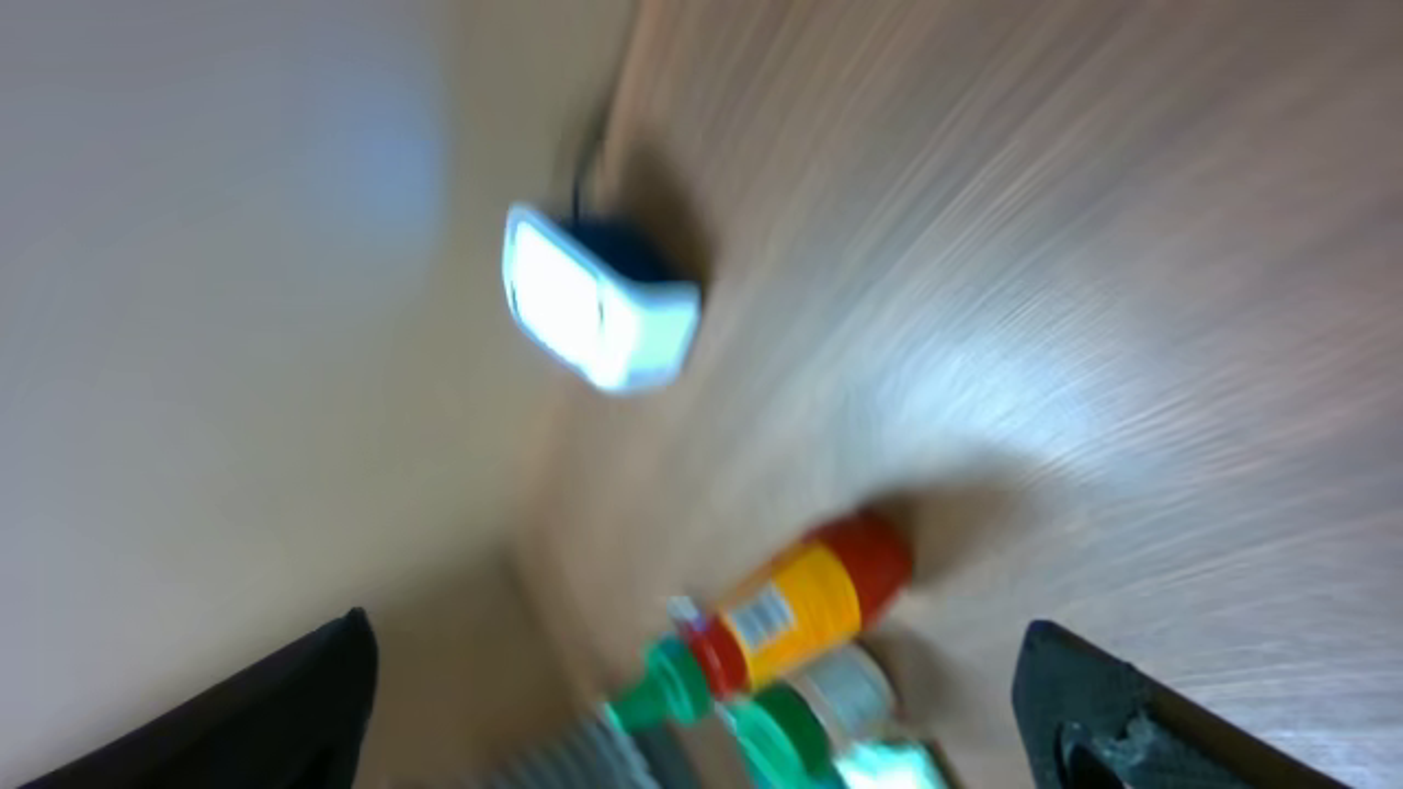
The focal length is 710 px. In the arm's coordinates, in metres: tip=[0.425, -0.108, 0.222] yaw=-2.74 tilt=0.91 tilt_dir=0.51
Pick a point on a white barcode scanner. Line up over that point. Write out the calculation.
White barcode scanner: pixel (606, 307)
Going straight down, the gripper lands at: (1287, 283)
Offset right in the image ~ -0.323 m
Offset up in the image ~ -0.102 m
Image right, in the arm's axes = (cos(yaw), sin(yaw)) = (cos(-2.74), sin(-2.74)) = (-0.920, -0.391)
Image up, in the arm's axes = (-sin(yaw), cos(yaw)) = (0.391, -0.920)
Move = offset right * image right + offset up * image up = -0.323 * (-0.920, -0.391) + (-0.102) * (0.391, -0.920) = (0.257, 0.220) m
Goal = tip + move = (0.425, -0.108) + (0.257, 0.220) = (0.682, 0.112) m
Distance to move = sqrt(0.257**2 + 0.220**2) = 0.338 m
Lined up already (within 0.02 m)? 0.338 >= 0.02, so no
